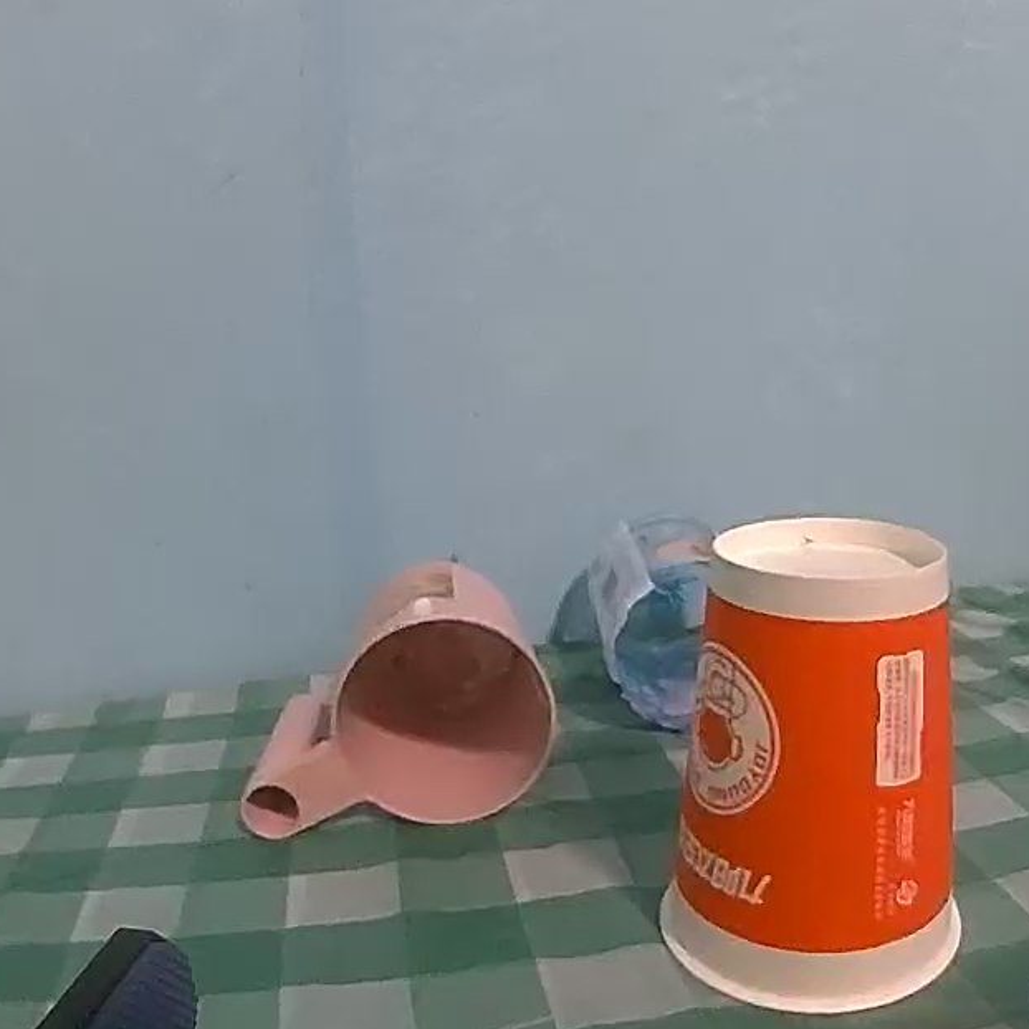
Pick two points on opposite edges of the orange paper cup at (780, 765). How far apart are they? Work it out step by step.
True size ~ 6.7 cm
Edge pixels: (685, 765), (953, 765)
Size in pixels = 953 - 685 = 268 px
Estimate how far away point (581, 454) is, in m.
0.496
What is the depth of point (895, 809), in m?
0.235
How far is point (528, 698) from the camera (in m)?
0.356
